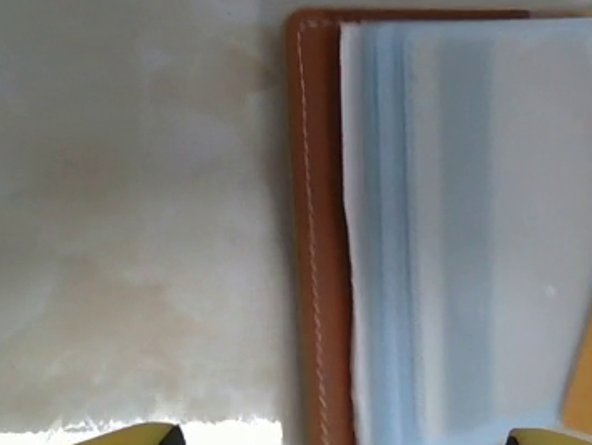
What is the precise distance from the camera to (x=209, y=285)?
135 mm

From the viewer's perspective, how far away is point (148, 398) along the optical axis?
136 mm

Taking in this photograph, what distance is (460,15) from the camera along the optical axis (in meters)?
0.14

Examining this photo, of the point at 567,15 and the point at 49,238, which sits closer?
the point at 49,238

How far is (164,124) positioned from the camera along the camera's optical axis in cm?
12.6

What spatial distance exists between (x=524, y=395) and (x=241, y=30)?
10.5cm

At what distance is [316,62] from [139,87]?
3.4 cm

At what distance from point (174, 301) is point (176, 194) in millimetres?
22

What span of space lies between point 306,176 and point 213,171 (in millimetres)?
19

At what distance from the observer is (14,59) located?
0.12 m

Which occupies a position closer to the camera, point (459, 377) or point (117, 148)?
point (117, 148)

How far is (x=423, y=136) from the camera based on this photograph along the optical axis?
131 mm

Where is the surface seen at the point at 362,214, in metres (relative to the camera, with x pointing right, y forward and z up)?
(0.013, 0.132, 0.002)

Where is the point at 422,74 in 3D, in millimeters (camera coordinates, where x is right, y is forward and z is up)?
(25, 129, 29)

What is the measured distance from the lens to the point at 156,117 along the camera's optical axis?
12.6 centimetres

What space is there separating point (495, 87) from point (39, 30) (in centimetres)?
8.8

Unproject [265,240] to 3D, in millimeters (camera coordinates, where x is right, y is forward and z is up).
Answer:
(-6, 138, -4)

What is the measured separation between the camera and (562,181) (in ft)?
0.48

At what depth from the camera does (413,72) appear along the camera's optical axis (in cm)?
12.8
